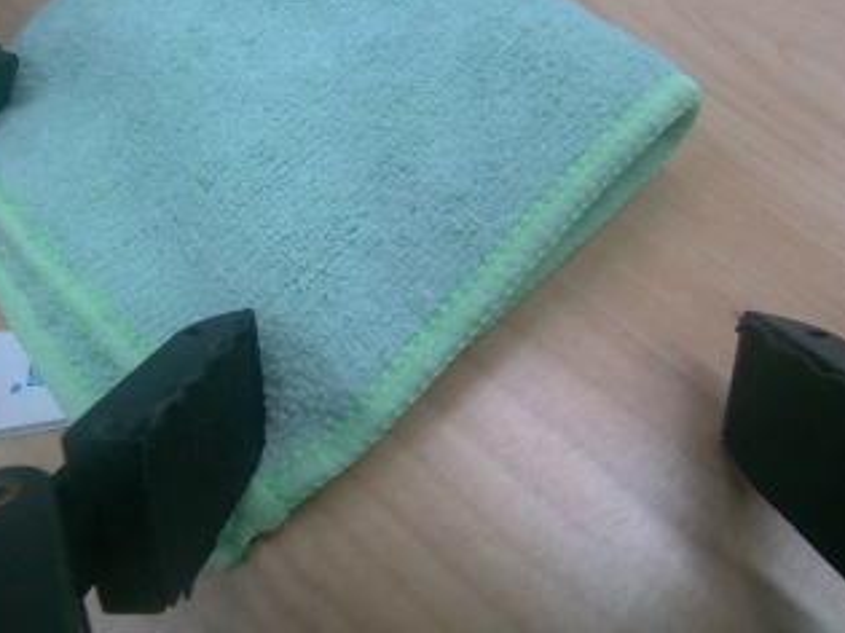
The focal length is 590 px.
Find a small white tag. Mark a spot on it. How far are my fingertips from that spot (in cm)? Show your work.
Where the fingertips would meet: pixel (490, 344), depth ≈ 11.2 cm
Small white tag: pixel (17, 409), depth ≈ 10.7 cm
Ahead = object depth - fingertip depth = 10.7 - 11.2 = -0.5 cm
Right of the fingertips ≈ -8.8 cm
Down from the fingertips ≈ 1.2 cm
Total distance = √(ahead² + right² + down²) = √((-0.5)² + (-8.8)² + 1.2²) = 8.9 cm
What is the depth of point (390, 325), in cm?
9.1
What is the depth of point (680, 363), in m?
0.11
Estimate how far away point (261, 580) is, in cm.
9.3
